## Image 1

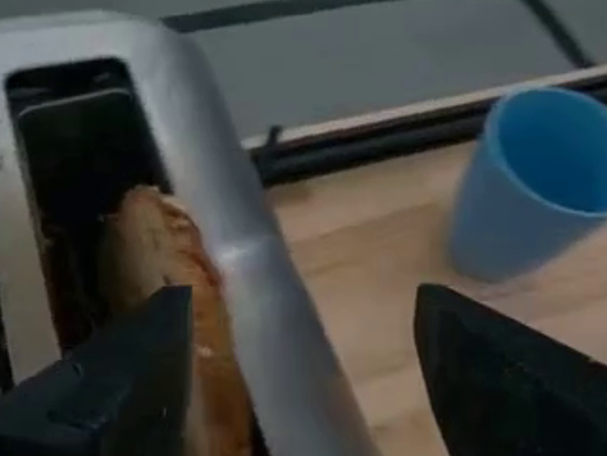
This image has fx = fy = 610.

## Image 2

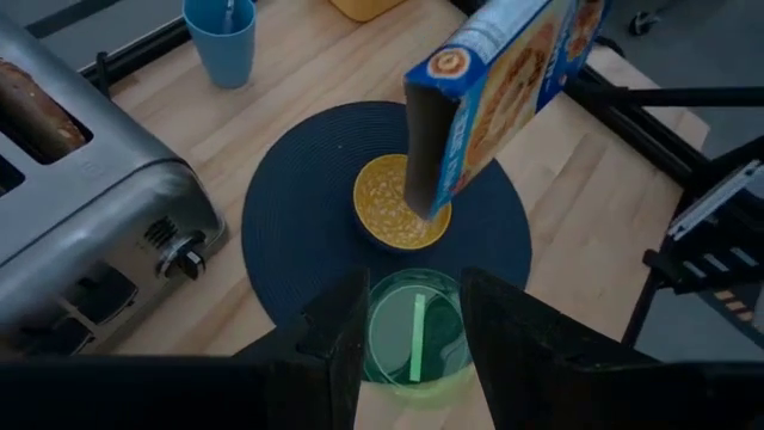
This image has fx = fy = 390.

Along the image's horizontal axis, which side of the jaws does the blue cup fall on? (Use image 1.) Right
